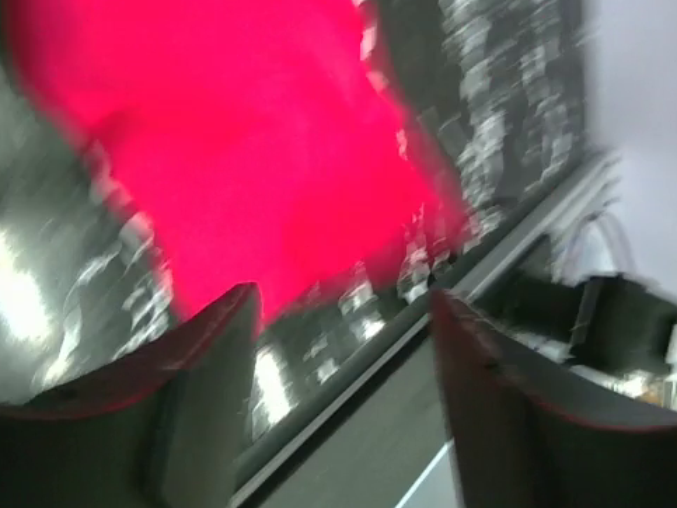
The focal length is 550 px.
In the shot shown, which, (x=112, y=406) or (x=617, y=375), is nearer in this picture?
(x=112, y=406)

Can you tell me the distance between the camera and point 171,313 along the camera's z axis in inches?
10.87

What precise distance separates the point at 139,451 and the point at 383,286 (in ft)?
1.082

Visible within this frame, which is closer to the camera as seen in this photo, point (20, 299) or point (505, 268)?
point (20, 299)

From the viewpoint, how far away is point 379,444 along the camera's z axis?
428 mm

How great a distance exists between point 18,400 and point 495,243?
400mm

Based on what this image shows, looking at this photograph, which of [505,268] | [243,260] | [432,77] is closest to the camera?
[243,260]

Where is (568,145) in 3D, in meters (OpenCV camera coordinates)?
(0.254, -0.120, 0.591)

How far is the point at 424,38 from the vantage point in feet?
1.232

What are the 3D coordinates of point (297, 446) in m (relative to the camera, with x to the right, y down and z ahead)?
(-0.027, 0.128, 0.369)

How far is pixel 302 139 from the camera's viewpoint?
29.5 cm

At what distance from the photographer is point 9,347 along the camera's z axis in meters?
0.225

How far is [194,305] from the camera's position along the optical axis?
284 millimetres

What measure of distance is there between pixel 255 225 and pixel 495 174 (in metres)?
0.272

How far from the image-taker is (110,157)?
233mm

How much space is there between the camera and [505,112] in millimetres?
476

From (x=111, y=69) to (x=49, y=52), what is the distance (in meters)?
0.022

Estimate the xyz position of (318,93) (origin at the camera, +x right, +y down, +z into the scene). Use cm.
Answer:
(-1.1, -8.7, 29.4)

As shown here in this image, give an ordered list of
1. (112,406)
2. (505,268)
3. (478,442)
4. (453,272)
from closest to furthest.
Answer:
(112,406)
(478,442)
(453,272)
(505,268)

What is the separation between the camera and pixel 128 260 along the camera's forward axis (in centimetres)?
25.4

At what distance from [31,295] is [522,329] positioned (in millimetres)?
428

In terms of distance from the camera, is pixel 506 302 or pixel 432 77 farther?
pixel 506 302

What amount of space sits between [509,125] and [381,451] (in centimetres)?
30.1
